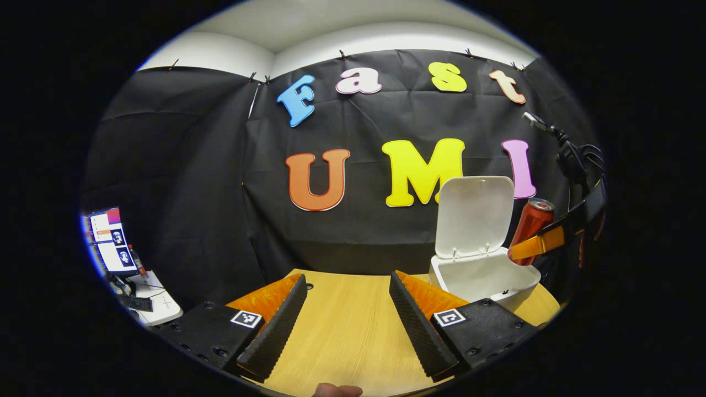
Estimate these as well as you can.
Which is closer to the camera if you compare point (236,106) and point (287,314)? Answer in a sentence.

Point (287,314) is nearer the lens.

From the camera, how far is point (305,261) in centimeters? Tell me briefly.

77.7 centimetres.

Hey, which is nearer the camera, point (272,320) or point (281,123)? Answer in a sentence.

Point (272,320) is nearer.

